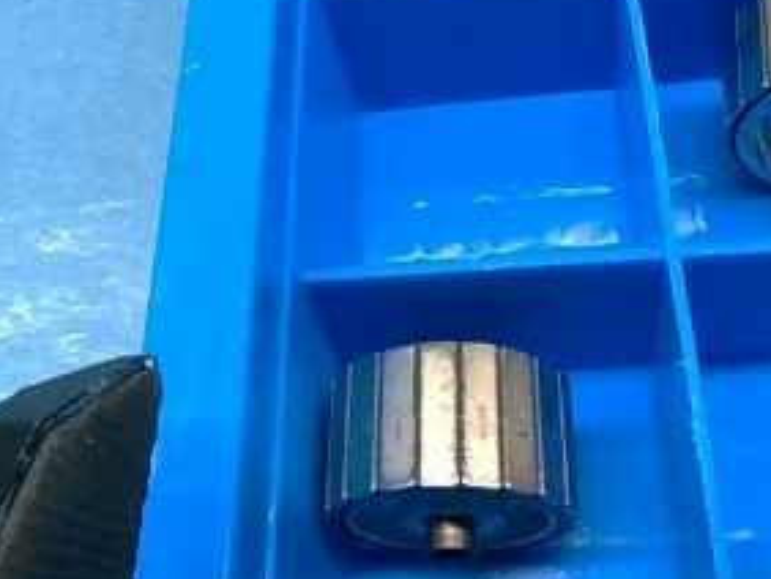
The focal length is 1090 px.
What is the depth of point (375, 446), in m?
0.139
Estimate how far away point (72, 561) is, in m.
0.081
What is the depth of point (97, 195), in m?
0.214
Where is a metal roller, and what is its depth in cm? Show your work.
Position in the image: (449, 465)
Opposite edges: (329, 449), (567, 449)
Span in the image = 567 - 329 = 238 px
Physical span ~ 3.1 cm
Depth = focal length * physical span / span in the image = 1090 * 3.1 / 238 = 14.2 cm
